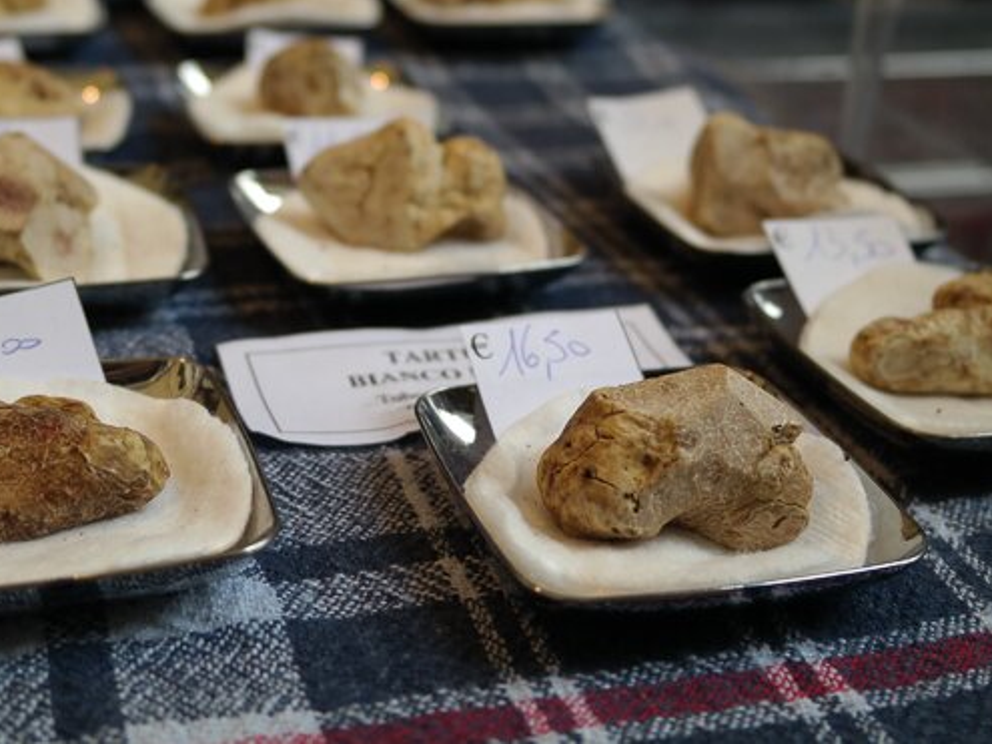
**Can you see whether the cluster of truffles located at (978, 337) or the small truffle located at (680, 464) is farther from the camera?
1) the cluster of truffles
2) the small truffle**
1

**Estimate the distance from the camera to the square metal dish located at (475, 438).
1) 6 inches
2) 13 inches**
2

**Which one's further back, pixel (722, 175) or pixel (954, 386)?
1) pixel (954, 386)
2) pixel (722, 175)**
2

**What is the distance between the camera and pixel (45, 237)?
1) 34 inches
2) 15 inches
3) 53 inches
4) 23 inches**
2

**Let me know the depth of pixel (233, 271).
1) 29 inches
2) 93 inches
3) 52 inches
4) 16 inches**
4

**Any idea how far the small truffle located at (680, 464) is from the cluster of truffles located at (978, 337)?
1) 3 inches
2) 2 inches**
1

**How much is the distance from pixel (45, 237) to the square metal dish located at (475, 438)?
1) 4 inches
2) 5 inches**
1

